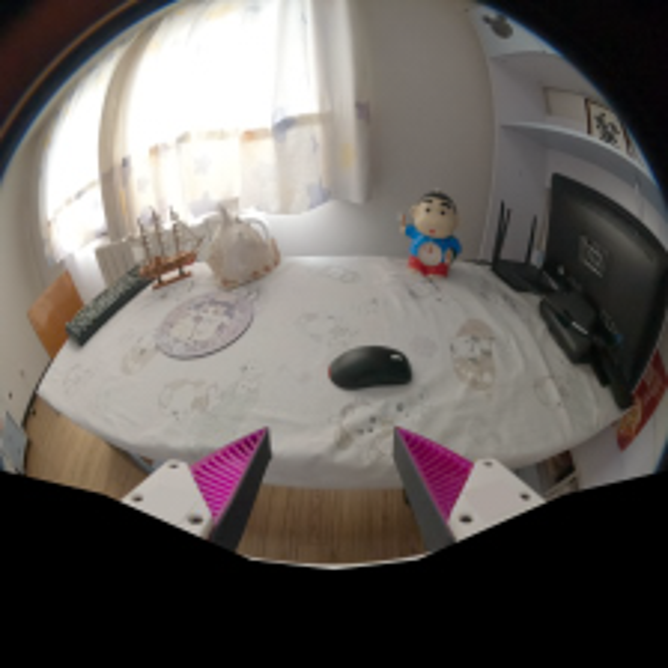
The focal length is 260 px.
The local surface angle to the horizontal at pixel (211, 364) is 0 deg.
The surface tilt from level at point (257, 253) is 85 deg.
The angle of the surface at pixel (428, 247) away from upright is 1 deg.
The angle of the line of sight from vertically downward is 49 deg.
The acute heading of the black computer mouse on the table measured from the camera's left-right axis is 0 deg.
